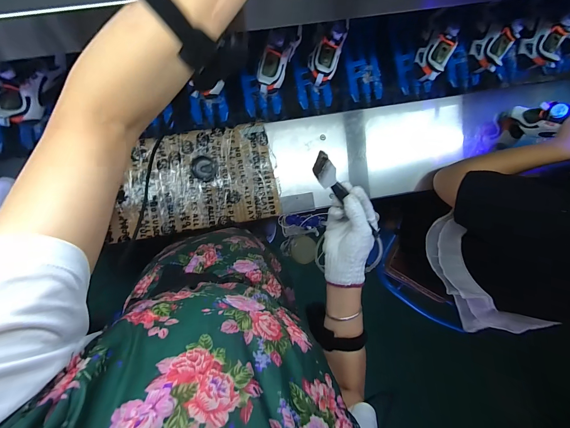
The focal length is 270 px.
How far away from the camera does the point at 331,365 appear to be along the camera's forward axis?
44.2cm

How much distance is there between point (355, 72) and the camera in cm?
72.6

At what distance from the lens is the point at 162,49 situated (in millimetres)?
238

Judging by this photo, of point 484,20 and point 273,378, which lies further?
point 484,20

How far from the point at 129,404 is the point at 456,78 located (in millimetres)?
948

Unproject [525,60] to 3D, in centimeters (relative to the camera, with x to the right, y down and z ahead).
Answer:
(64.5, -41.2, 73.2)

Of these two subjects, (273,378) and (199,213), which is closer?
(273,378)

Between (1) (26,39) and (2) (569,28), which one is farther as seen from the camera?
(2) (569,28)

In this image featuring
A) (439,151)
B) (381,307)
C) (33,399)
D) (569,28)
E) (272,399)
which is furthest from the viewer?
(439,151)

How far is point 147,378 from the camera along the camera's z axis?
19.1cm

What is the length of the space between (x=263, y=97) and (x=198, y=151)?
21.4 cm

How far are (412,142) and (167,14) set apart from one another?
1.532 meters

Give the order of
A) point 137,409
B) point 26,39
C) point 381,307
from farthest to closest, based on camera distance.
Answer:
1. point 381,307
2. point 26,39
3. point 137,409

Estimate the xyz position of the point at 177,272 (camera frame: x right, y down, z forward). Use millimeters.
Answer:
(-177, 97, 453)

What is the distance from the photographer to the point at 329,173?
42.1 centimetres

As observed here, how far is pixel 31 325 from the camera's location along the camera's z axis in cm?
15.9

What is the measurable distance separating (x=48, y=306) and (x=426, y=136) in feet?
5.376

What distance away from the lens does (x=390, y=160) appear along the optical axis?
5.354ft

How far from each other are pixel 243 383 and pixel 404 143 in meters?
1.599

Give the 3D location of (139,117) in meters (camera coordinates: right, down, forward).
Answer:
(-0.141, -0.094, 0.265)

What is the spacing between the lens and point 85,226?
0.208 metres

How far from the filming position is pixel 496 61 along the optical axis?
68.1 centimetres

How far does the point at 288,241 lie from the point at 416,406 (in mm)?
1013
